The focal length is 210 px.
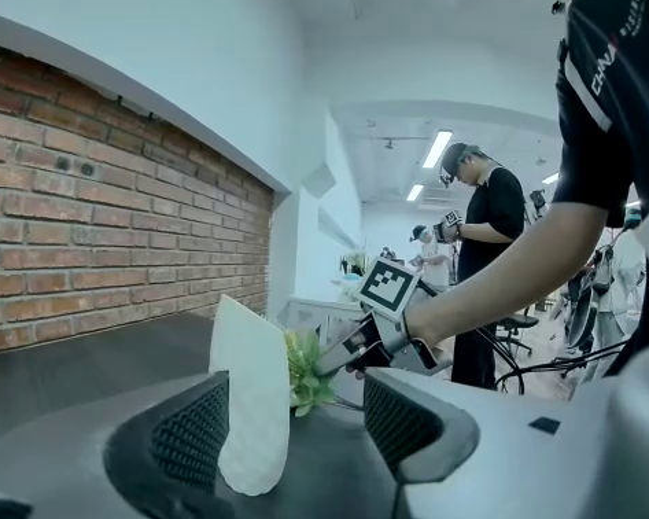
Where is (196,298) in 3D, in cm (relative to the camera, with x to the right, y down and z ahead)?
(-52.5, 15.8, 74.7)

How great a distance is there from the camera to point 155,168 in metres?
0.530

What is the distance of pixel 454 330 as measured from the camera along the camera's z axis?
0.242 meters

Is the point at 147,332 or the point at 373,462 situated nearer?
the point at 373,462

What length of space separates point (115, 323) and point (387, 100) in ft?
6.191

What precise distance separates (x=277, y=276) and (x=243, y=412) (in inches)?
48.25

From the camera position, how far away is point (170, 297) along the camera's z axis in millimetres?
621

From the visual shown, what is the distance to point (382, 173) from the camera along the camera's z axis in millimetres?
4207

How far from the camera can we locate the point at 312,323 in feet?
3.816

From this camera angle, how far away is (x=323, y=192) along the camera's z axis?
1659 mm

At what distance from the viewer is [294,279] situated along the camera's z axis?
1305 millimetres

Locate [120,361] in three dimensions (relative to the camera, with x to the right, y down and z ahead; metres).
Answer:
(-0.417, 0.208, 0.276)

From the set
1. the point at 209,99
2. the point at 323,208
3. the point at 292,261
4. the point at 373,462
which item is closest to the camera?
the point at 373,462

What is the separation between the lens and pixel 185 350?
40.1cm

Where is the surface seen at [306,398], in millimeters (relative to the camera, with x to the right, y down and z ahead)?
(-22, 202, 262)

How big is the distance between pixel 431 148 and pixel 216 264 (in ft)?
11.609

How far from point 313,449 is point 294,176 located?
1367mm

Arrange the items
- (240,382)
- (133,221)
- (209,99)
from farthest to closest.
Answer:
(209,99) → (133,221) → (240,382)

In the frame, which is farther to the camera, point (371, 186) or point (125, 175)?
point (371, 186)

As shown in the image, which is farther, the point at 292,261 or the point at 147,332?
the point at 292,261

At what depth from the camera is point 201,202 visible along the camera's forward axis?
752 millimetres

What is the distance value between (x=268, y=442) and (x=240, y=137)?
3.188 feet

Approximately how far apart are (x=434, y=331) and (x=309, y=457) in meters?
0.223
